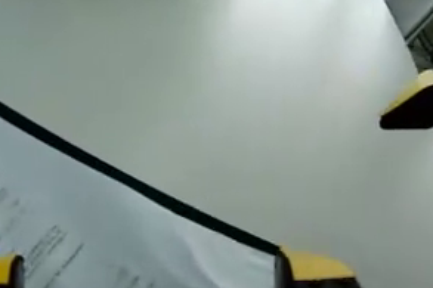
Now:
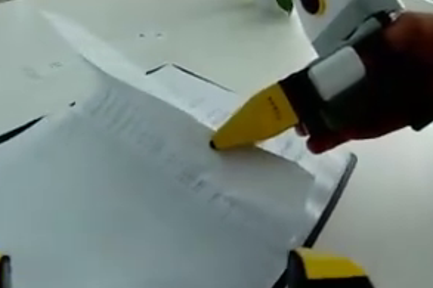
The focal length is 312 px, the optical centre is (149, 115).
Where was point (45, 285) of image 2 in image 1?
out of view
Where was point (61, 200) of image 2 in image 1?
out of view
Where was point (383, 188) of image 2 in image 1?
out of view
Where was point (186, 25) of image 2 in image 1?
out of view
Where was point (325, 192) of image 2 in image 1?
out of view
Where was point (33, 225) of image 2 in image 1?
out of view
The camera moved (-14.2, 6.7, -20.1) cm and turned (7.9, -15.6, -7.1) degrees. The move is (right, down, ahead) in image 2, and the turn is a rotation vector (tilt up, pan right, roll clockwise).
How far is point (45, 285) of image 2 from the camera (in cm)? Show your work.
In image 1: out of view, so can't triangulate
Depth ≈ 19.4 cm
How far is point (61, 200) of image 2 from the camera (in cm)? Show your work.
In image 1: out of view, so can't triangulate
Depth ≈ 26.4 cm
